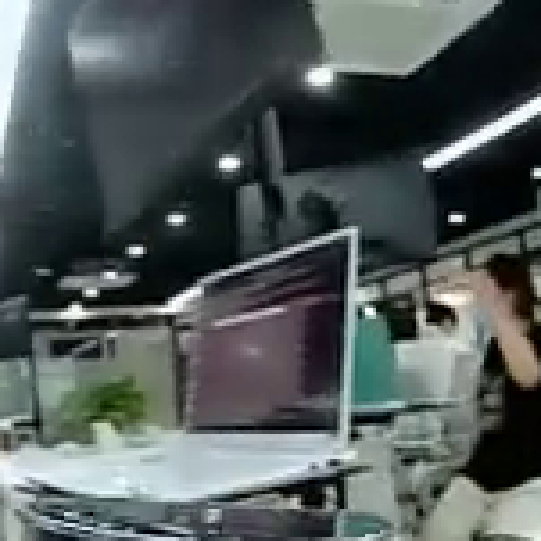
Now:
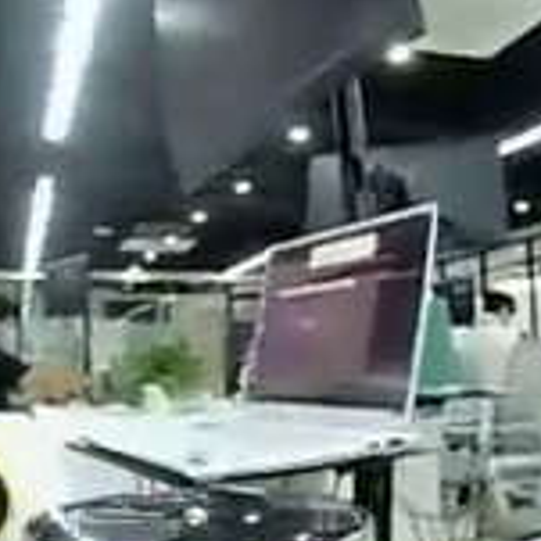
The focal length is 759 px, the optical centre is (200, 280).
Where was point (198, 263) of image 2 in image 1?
[140, 297]
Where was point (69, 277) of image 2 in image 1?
[12, 319]
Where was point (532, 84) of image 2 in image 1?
[453, 97]
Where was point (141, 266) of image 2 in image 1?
[82, 304]
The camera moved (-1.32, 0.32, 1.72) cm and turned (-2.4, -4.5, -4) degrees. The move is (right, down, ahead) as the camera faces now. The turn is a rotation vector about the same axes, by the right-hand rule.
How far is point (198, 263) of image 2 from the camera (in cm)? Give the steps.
Same point in image 1: (140, 297)
Lens distortion: small
Without the rotation = (140, 297) rotated by (2.4, 4.5, 4) degrees = (200, 263)
Parallax in x = 200 − 198 = 2 px, too small to triangulate
Depth by eye ≈ 609.6 cm
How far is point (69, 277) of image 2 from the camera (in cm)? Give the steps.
Same point in image 1: (12, 319)
Lens distortion: small
Without the rotation = (12, 319) rotated by (2.4, 4.5, 4) degrees = (73, 276)
Parallax in x = 73 − 69 = 4 px, too small to triangulate
Depth by eye ≈ 459.7 cm
